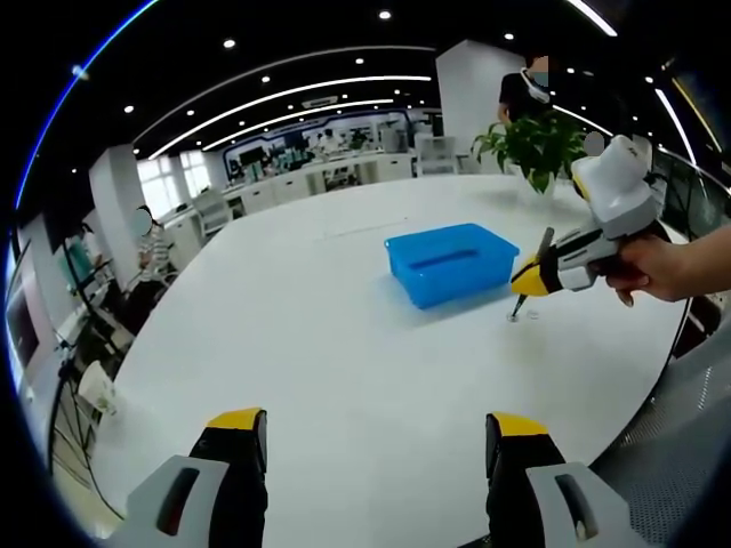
the spot at pixel x=282, y=233 further from lens than the spot at pixel x=402, y=404
Write 1 for yes and 0 for no.
1
Tell me if the spot at pixel x=493, y=420 is farther away than the spot at pixel x=493, y=291. Write 1 for yes and 0 for no.
0
need distance the spot at pixel x=282, y=233 to the spot at pixel x=372, y=452
(Unit: centimetres) Number only.
60.4
Depth-wise, which is further back, the spot at pixel x=372, y=452 or the spot at pixel x=310, y=184?
spot at pixel x=310, y=184
At what distance from the camera does the spot at pixel x=401, y=169 appear in centimetres? Number only.
240.6
Straight-line distance, the spot at pixel x=493, y=291 to the spot at pixel x=493, y=420 in centimetres? Number only.
25.8
